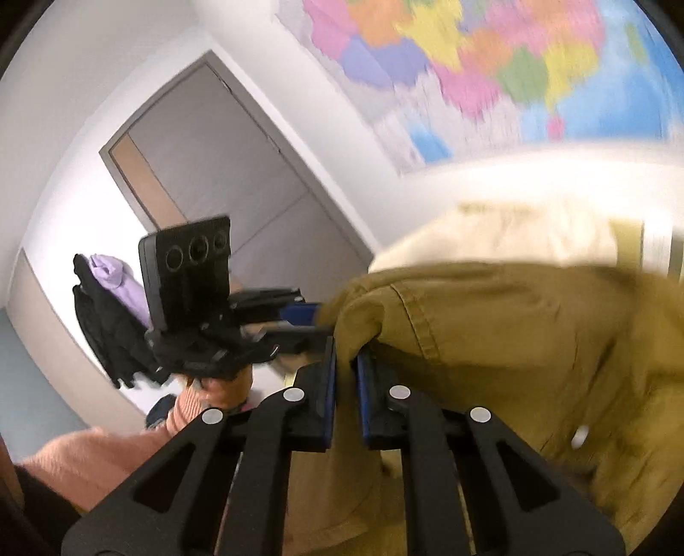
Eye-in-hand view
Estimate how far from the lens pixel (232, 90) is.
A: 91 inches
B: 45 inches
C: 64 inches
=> B: 45 inches
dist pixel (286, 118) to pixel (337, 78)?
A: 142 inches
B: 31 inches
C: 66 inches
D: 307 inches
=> B: 31 inches
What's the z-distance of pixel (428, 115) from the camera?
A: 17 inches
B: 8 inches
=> A: 17 inches
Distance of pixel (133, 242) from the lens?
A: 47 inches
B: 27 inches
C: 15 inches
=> A: 47 inches
